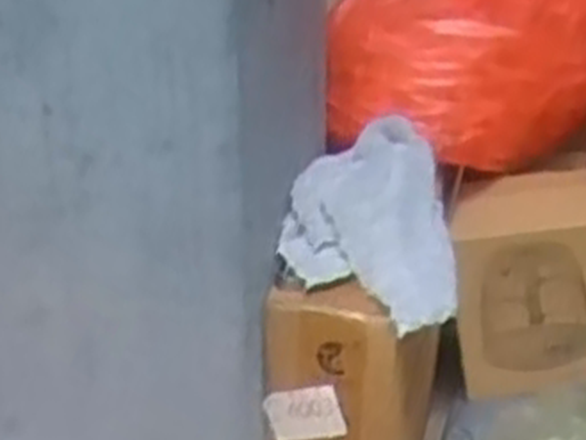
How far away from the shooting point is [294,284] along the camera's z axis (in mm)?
807

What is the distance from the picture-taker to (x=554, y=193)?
1190 mm

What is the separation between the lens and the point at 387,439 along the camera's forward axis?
2.702ft

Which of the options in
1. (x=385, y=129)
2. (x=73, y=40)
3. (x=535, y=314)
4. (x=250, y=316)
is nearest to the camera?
(x=73, y=40)

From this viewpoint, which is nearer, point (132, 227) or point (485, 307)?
point (132, 227)

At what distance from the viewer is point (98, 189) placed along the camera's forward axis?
0.766 meters

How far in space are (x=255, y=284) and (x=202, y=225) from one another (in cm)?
6.3

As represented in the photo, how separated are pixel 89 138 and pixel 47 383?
215 millimetres

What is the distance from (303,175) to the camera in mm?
909

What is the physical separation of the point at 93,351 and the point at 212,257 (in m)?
0.128

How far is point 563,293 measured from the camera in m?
1.058

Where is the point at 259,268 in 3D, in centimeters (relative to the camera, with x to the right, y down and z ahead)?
(-2.4, 3.5, 79.8)

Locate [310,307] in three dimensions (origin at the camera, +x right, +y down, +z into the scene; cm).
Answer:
(1.3, 6.3, 80.0)

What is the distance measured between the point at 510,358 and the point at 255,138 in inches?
16.84

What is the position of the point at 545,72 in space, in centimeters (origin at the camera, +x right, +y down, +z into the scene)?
(26.2, -15.3, 113.4)

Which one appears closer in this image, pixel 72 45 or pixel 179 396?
pixel 72 45

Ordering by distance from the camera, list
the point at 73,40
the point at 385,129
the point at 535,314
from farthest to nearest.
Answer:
the point at 535,314, the point at 385,129, the point at 73,40

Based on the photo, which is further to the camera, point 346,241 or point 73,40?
point 346,241

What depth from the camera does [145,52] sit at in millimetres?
698

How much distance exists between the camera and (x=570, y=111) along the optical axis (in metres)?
1.191

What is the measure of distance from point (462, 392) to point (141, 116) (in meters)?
0.512

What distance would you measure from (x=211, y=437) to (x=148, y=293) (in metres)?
0.130

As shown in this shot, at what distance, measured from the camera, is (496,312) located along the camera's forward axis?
1074 millimetres
